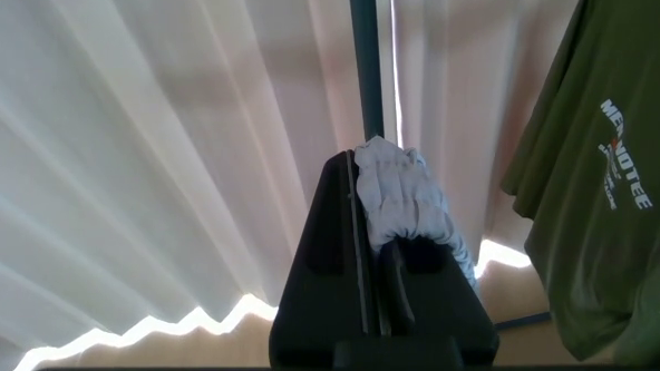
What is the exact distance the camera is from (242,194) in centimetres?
69.3

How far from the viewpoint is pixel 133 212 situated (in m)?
0.687

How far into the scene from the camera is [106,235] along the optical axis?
727mm

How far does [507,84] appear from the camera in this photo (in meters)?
0.603

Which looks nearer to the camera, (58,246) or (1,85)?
(1,85)

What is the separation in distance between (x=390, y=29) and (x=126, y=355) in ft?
3.742

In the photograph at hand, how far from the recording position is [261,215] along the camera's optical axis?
0.749 metres

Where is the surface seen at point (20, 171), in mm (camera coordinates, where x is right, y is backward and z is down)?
(-498, -582, -24)

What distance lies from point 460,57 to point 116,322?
1.103 m

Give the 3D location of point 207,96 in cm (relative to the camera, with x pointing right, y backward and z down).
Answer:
(-17.9, -53.0, -13.1)

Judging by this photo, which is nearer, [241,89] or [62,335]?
[241,89]

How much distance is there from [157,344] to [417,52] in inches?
42.14

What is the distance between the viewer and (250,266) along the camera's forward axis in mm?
878

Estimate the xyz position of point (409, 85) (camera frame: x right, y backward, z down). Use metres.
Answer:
(0.124, -0.554, -0.155)

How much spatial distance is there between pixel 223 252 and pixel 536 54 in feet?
2.384

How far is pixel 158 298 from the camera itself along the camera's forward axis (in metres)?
0.948

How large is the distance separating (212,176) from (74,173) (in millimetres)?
220

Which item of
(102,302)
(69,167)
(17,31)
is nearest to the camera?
(17,31)

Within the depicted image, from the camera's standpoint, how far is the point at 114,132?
550 millimetres

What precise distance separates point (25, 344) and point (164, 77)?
40.78 inches

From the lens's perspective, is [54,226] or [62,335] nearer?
[54,226]

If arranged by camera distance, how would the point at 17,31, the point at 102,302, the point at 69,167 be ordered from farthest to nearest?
1. the point at 102,302
2. the point at 69,167
3. the point at 17,31

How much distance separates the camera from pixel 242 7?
0.442m
